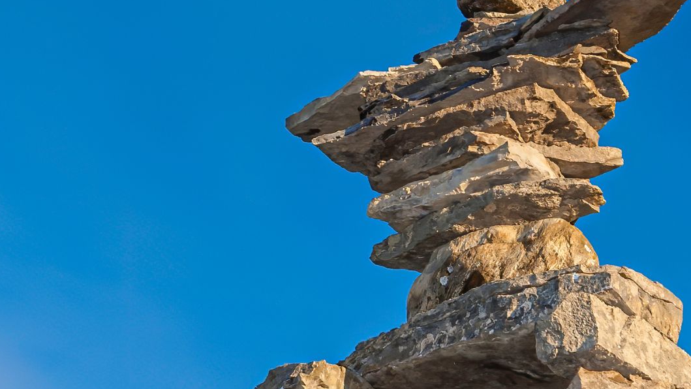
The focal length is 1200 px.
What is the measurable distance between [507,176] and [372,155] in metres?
2.49

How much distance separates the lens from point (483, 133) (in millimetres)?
14561

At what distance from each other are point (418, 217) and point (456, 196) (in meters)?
0.67

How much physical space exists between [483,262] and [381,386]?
1.78 metres

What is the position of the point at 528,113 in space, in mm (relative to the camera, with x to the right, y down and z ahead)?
(2244, -998, 14591)

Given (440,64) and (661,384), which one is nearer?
(661,384)

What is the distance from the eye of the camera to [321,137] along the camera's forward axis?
628 inches

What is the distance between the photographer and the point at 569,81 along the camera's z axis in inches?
582

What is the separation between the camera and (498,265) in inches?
519

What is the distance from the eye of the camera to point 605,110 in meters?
15.2

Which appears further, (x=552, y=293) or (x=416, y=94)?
(x=416, y=94)

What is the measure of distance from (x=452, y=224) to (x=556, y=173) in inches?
61.2

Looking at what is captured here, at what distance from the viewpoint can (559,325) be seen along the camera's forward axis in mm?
11424

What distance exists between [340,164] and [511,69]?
278 centimetres

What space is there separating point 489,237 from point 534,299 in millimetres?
1819

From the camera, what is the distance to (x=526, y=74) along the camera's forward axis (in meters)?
14.7

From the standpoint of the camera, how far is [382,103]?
15724 millimetres

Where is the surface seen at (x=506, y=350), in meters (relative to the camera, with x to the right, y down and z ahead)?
(1.64, 1.60, 12.17)

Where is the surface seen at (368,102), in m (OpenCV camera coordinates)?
(0.30, -1.22, 15.92)

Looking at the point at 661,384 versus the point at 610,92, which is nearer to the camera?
the point at 661,384

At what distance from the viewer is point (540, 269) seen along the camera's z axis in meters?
12.9
